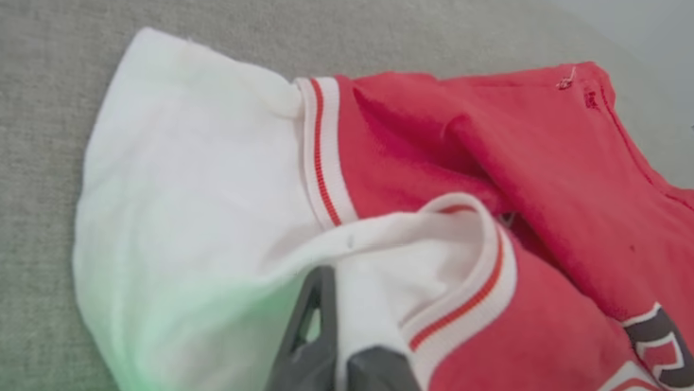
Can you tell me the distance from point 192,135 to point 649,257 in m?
0.216

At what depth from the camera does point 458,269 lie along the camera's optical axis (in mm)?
112

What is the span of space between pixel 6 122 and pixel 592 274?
0.206m

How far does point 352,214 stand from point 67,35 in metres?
0.098

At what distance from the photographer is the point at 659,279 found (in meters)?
0.224

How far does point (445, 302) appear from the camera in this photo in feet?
0.341

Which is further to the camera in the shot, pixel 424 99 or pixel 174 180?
pixel 424 99

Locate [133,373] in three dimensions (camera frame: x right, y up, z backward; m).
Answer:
(-0.046, -0.038, -0.098)

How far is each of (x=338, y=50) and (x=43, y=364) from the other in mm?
149

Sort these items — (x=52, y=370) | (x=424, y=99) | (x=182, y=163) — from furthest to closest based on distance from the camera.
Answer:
(x=424, y=99)
(x=182, y=163)
(x=52, y=370)

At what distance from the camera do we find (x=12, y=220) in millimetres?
106

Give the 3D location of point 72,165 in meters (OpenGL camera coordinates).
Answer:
(-0.070, 0.008, -0.118)

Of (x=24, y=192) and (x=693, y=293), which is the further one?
(x=693, y=293)

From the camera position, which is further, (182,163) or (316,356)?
(182,163)

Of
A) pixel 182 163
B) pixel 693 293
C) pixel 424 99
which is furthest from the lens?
pixel 693 293

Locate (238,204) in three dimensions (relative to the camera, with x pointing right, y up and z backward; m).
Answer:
(-0.030, -0.003, -0.127)

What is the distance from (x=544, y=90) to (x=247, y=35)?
17.8cm

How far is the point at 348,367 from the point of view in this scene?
74mm

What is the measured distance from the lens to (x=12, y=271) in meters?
0.102

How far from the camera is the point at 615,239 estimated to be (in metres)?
0.205

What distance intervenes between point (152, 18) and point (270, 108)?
4.8 centimetres

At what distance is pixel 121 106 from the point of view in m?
0.125

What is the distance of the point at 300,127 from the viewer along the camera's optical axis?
156 millimetres
